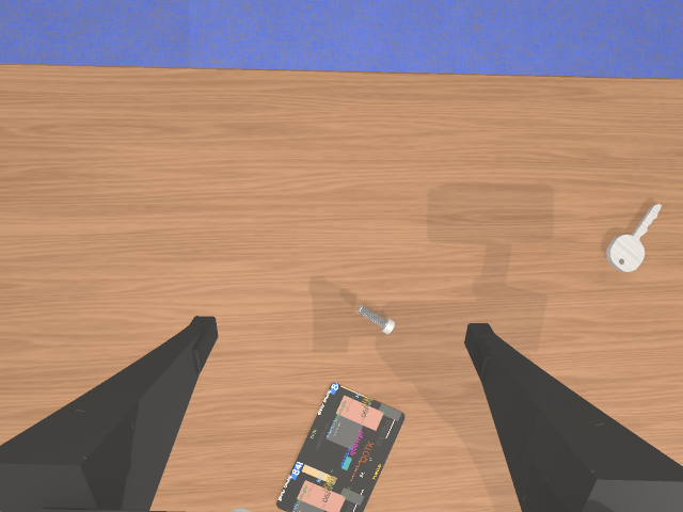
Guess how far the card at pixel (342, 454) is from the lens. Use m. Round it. 0.25
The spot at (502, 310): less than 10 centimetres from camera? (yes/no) no
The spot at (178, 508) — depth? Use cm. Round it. 24
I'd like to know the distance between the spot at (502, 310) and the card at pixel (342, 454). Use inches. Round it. 6
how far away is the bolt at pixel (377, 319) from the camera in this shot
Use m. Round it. 0.24
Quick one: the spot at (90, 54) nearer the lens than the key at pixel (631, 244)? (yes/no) no
